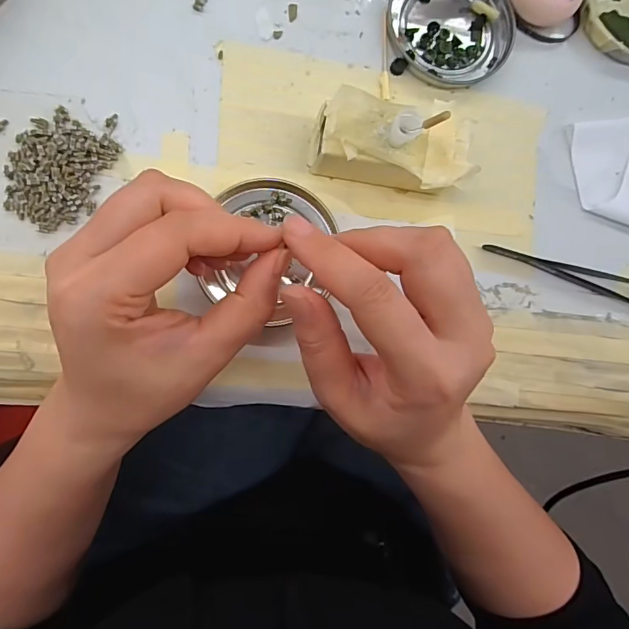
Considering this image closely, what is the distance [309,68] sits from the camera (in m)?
0.255

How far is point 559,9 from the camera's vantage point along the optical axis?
26.1 centimetres

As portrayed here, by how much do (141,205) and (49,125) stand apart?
0.408 feet

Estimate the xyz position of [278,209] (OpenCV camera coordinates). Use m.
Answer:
(-0.020, -0.059, 0.244)

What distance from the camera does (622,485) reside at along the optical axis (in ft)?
4.335

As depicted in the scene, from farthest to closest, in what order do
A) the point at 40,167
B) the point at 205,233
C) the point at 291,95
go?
the point at 291,95 > the point at 40,167 > the point at 205,233

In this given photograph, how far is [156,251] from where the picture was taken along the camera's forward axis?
0.150 metres

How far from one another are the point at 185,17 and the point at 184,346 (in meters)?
0.199

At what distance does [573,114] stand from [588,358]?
153mm

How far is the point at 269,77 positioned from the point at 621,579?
169.2cm

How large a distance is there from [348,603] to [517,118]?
0.296m

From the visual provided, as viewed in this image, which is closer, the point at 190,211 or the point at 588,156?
the point at 190,211

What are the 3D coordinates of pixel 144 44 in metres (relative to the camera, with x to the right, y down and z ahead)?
(-0.097, -0.155, 0.241)

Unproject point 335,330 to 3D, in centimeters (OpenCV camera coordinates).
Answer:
(0.8, 0.6, 17.3)

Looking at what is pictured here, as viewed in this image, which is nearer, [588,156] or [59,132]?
[59,132]

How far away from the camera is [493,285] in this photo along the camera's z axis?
0.881 feet

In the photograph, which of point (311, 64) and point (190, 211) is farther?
point (311, 64)

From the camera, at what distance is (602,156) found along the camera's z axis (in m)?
0.279

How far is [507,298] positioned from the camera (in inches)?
10.58

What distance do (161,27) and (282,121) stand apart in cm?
8.7

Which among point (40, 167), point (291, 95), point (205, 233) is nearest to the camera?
point (205, 233)

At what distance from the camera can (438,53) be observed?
26.5 cm

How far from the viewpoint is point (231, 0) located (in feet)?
0.810
